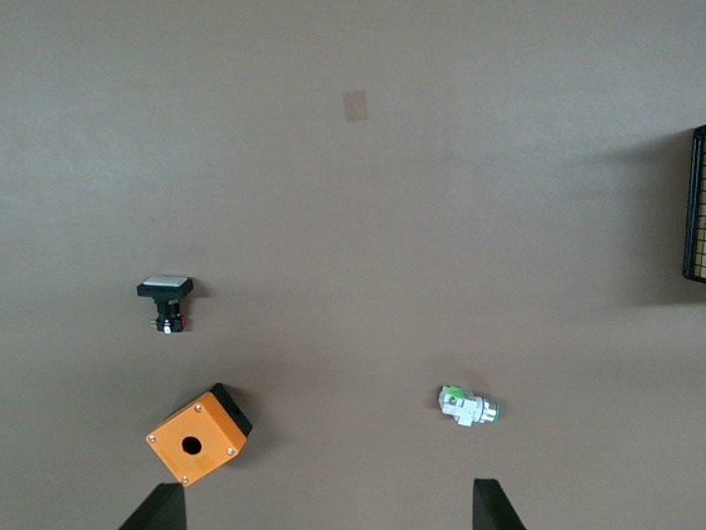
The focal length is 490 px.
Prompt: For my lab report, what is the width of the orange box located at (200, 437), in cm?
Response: About 9.7 centimeters.

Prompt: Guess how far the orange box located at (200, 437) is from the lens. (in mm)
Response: About 518 millimeters.

